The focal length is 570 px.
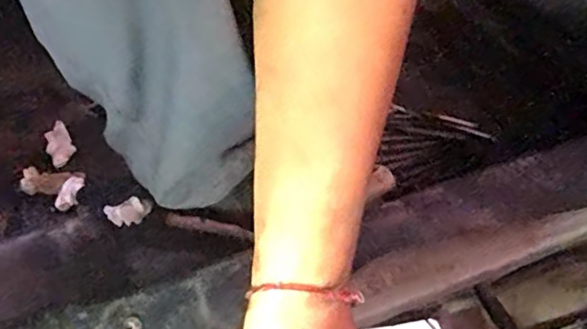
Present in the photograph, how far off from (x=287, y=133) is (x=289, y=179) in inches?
0.83

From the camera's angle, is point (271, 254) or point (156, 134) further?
point (156, 134)

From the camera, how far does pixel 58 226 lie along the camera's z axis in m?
0.527

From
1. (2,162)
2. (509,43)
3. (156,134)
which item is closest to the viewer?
(156,134)

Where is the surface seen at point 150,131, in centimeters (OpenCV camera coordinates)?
(-10.1, -2.3, 40.0)

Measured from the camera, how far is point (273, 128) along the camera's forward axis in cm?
26.8

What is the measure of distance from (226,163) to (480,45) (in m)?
0.487

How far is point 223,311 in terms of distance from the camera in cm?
35.8

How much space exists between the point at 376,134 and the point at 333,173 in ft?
0.113

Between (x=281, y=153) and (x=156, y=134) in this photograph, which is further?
(x=156, y=134)

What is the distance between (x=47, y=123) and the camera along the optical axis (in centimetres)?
63.8

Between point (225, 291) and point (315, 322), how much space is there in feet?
0.437

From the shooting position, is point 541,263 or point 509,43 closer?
point 541,263

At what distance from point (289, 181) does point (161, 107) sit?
13.4 cm

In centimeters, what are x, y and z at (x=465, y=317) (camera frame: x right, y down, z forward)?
(17.8, 15.9, 58.6)

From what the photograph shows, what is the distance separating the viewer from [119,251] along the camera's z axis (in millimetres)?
493

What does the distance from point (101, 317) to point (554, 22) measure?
2.041ft

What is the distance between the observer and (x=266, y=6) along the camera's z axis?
0.926ft

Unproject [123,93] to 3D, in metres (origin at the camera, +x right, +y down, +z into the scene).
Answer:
(-0.103, -0.043, 0.342)

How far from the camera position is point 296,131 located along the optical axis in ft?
0.838

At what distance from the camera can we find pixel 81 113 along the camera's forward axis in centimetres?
65.2

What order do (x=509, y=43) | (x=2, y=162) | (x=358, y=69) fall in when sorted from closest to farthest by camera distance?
1. (x=358, y=69)
2. (x=2, y=162)
3. (x=509, y=43)

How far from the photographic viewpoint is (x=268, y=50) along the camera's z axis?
0.922 feet
